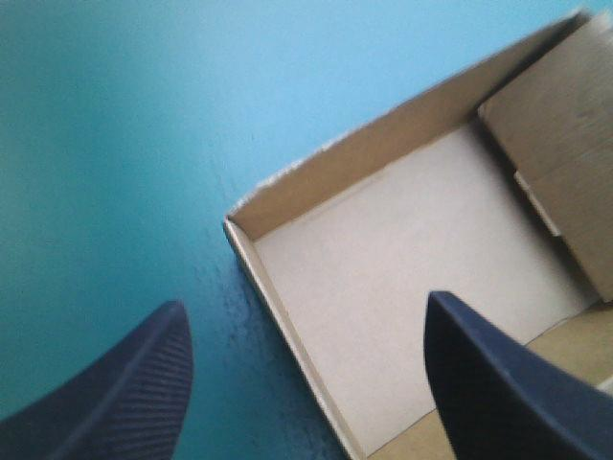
Q: Tell me the gap between the fingertips and the box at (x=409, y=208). (Unit: mm)
A: ~306 mm.
